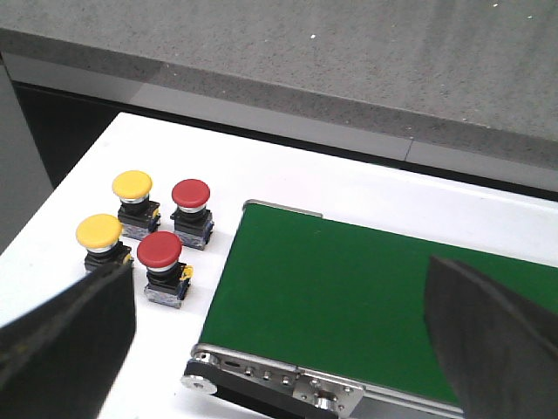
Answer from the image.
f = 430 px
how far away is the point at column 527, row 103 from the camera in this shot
Its depth is about 56.1 cm.
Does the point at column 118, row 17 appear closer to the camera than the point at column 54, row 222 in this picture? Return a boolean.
false
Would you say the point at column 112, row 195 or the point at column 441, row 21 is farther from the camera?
The point at column 441, row 21, I'd say.
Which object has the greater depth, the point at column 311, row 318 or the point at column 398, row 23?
I think the point at column 398, row 23.
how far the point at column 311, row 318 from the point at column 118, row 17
It's about 51.7 cm.
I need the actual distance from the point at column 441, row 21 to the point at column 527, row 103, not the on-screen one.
It's about 24.4 cm.
